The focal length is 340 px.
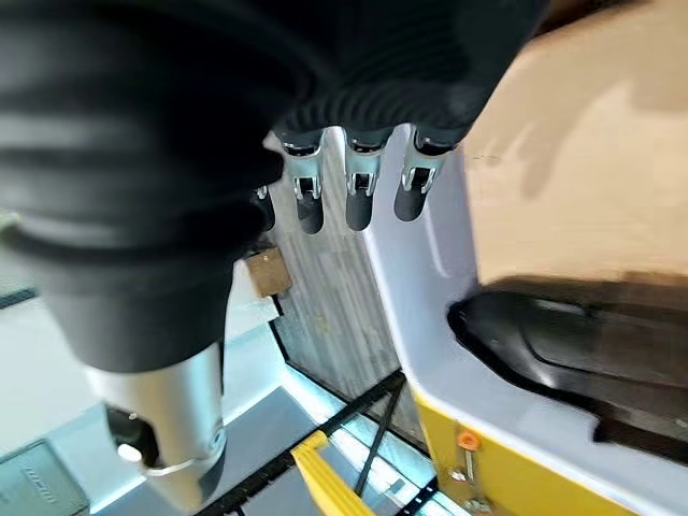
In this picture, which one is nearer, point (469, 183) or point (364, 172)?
point (364, 172)

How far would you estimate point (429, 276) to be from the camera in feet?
1.284

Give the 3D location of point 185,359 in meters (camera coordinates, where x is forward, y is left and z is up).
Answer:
(0.064, 0.027, -0.016)

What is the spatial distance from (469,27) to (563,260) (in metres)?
0.274

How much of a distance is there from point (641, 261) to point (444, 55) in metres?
0.261

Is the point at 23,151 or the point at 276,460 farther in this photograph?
the point at 276,460

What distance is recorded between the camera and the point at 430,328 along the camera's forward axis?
0.408 m

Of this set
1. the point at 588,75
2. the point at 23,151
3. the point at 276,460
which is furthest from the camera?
the point at 276,460

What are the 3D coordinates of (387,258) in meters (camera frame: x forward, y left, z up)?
(0.368, -0.065, 0.017)

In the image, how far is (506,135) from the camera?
27.1 centimetres

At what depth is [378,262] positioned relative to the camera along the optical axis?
0.368m

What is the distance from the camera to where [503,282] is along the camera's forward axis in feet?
1.076

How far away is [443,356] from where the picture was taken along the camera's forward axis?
0.422 m

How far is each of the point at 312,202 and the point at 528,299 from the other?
9.60 inches

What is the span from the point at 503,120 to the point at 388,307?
212 millimetres

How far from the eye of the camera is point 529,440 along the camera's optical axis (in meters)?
0.284

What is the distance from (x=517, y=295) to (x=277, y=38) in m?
0.328

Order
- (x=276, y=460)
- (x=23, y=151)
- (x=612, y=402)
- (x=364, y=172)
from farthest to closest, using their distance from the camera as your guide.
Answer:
(x=276, y=460) → (x=612, y=402) → (x=364, y=172) → (x=23, y=151)

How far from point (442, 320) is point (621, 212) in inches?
8.38

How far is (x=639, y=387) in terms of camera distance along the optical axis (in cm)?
26.1

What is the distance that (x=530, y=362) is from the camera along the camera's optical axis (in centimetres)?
33.0

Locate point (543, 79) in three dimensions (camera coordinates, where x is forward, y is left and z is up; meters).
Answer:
(0.237, -0.150, 0.136)
